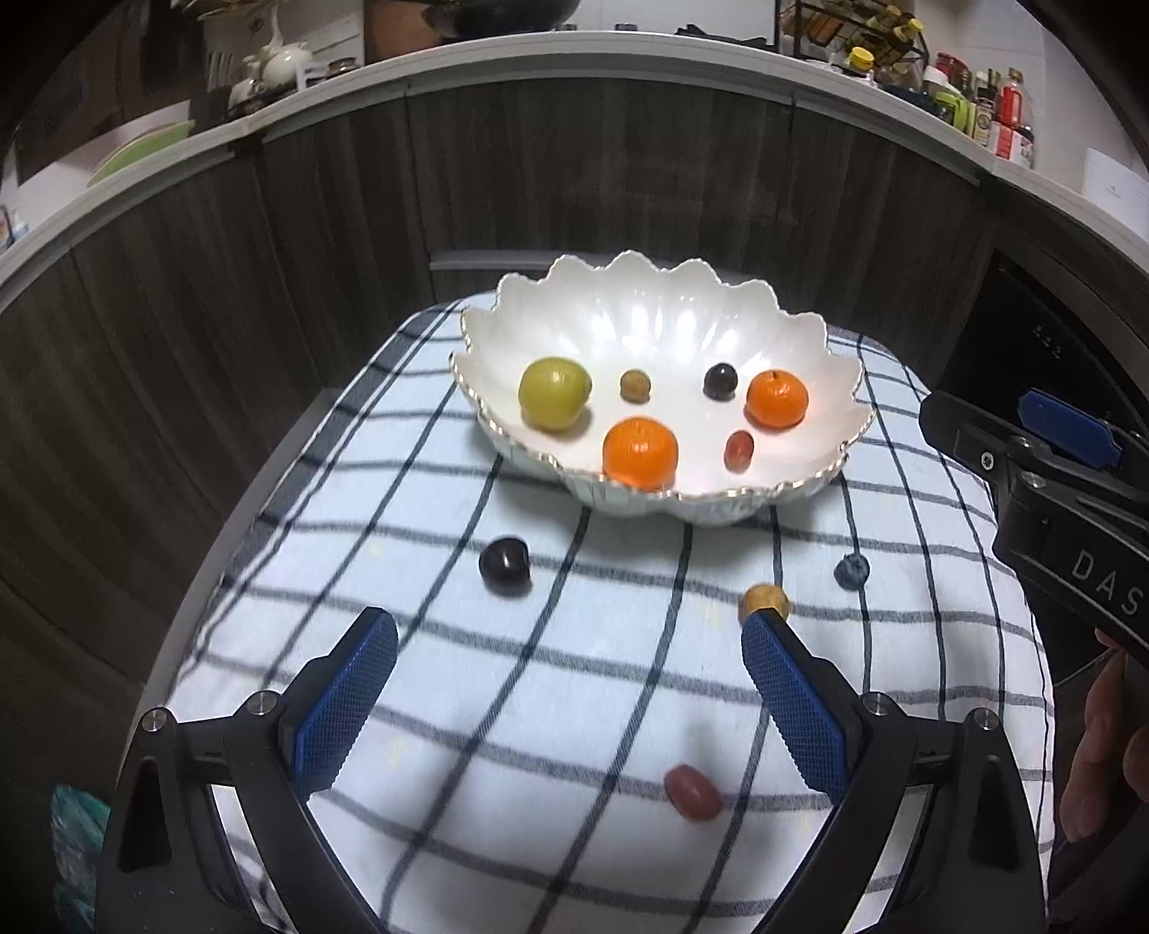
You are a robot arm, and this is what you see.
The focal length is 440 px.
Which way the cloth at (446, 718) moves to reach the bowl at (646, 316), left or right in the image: right.
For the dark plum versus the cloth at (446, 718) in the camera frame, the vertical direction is up.
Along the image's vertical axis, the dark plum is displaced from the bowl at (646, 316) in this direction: down.
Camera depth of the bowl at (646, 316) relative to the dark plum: farther.
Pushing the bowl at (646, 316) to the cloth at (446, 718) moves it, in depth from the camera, closer
